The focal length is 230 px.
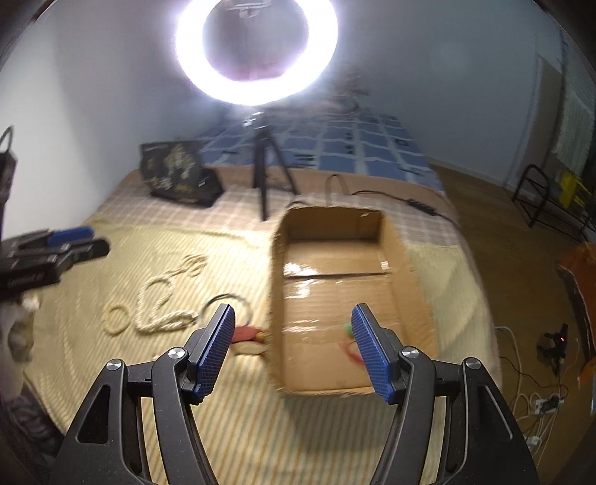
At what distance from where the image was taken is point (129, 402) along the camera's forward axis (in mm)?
49

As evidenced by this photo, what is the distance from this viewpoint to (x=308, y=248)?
0.365 meters

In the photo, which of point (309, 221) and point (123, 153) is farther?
point (123, 153)

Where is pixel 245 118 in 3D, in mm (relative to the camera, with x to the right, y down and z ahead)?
(-248, -670, 1034)

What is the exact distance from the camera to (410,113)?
122.5cm

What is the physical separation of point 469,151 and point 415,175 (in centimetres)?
126.4

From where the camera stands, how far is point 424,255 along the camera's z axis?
0.349 meters

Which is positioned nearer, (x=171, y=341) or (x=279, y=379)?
(x=279, y=379)

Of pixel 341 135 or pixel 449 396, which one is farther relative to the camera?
pixel 341 135

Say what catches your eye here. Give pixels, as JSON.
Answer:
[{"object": "necklace", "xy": [157, 310]}, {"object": "bangle", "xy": [227, 302]}]

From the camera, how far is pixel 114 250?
0.377 m

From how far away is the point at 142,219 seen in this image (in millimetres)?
447

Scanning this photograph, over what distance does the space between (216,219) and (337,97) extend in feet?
2.845

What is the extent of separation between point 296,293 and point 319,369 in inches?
4.31

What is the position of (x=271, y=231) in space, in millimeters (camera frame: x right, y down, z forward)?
(-39, -28, 407)

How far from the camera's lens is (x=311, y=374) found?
0.228 meters

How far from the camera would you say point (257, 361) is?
0.808 ft

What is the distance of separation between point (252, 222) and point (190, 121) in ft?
2.575
